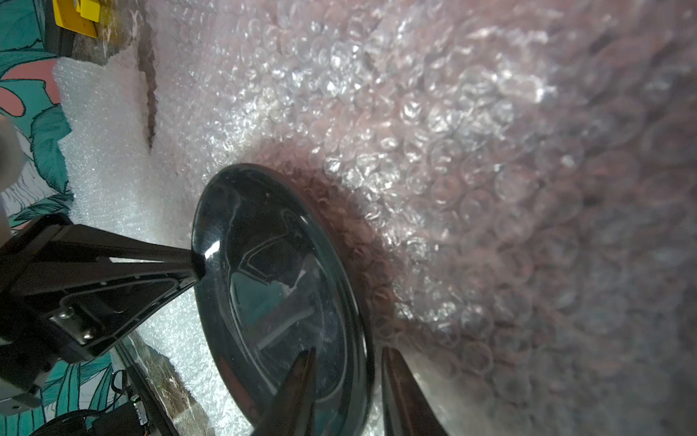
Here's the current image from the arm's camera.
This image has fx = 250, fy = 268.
(1) What planar move lines the claw up with the bubble wrap at pixel 482,133, no forward motion?
Options: 42 mm to the right; 77 mm up | 42 mm to the left; 77 mm down | 42 mm to the right; 77 mm down | 42 mm to the left; 77 mm up
Solution: 42 mm to the right; 77 mm up
(2) How far does the black plate at pixel 277,300 sit to either side of the jaws?
Options: 37 mm to the left | 37 mm to the right
Solution: 37 mm to the left
(3) Determine if the end effector, advanced 19 mm along its pointing direction, would still be short of the black plate at pixel 277,300.
Options: Yes | No
Solution: Yes
